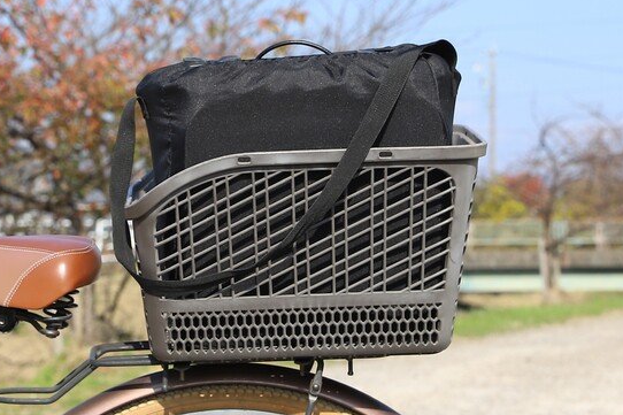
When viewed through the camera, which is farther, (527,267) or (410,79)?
(527,267)

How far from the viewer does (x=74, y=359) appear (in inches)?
454

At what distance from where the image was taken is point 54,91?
10904mm

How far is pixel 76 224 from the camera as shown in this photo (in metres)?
11.4

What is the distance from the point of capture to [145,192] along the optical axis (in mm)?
2323

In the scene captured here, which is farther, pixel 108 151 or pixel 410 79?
pixel 108 151

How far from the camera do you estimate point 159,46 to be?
465 inches

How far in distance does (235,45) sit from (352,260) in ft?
32.4

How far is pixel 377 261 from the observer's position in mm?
2370

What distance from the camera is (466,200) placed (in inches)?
92.9

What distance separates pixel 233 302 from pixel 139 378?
315 millimetres

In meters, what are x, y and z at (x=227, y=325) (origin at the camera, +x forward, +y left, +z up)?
(2.33, 0.15, -0.21)

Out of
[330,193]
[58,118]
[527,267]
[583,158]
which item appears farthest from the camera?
[527,267]

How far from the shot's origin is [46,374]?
33.6 feet

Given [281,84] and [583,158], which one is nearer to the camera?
[281,84]

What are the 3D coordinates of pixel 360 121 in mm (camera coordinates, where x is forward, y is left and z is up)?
(2335, -86, 153)

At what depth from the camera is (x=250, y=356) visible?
2329mm

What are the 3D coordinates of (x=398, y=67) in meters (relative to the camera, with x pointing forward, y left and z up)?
(2.33, -0.15, 0.25)

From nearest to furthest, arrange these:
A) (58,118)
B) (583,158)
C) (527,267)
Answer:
(58,118)
(583,158)
(527,267)

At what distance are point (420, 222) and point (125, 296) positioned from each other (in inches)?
566

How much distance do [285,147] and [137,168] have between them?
396 inches

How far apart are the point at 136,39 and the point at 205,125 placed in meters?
9.54

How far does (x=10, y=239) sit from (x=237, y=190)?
0.43 metres
